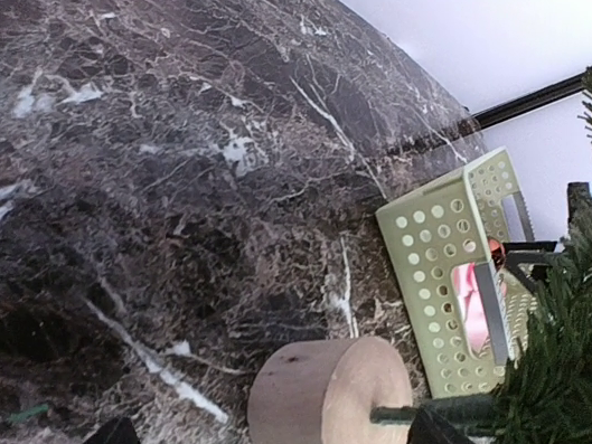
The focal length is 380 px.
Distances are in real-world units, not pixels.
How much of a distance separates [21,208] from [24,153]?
0.93 inches

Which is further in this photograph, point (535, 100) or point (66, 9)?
point (535, 100)

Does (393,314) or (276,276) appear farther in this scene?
(393,314)

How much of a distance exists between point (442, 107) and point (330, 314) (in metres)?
0.463

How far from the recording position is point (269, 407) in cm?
16.1

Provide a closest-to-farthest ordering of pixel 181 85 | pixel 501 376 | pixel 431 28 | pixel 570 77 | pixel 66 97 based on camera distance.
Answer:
pixel 66 97 → pixel 181 85 → pixel 501 376 → pixel 431 28 → pixel 570 77

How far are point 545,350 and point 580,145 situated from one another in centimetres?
82.7

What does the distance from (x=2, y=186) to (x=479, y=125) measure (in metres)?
0.865

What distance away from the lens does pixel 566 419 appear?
0.297ft

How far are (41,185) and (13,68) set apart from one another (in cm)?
5.8

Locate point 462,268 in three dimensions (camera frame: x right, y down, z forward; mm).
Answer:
(123, 33, 264)

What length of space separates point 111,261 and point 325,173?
0.543 feet

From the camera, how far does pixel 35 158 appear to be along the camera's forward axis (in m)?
0.128

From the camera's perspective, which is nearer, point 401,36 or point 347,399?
point 347,399

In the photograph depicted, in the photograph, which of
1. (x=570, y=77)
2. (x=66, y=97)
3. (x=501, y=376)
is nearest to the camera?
(x=66, y=97)

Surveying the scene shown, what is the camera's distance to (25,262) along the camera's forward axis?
0.117 metres

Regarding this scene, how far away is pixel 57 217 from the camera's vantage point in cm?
13.0

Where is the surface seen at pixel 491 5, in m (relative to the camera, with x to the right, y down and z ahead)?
(0.298, -0.324, 0.464)

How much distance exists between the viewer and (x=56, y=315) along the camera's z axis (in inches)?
4.74

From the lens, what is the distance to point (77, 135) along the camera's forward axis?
0.145 meters

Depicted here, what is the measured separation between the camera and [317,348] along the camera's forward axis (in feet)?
0.585

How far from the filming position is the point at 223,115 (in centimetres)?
21.2

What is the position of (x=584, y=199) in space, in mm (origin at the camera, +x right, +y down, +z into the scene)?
(319, -27, 341)
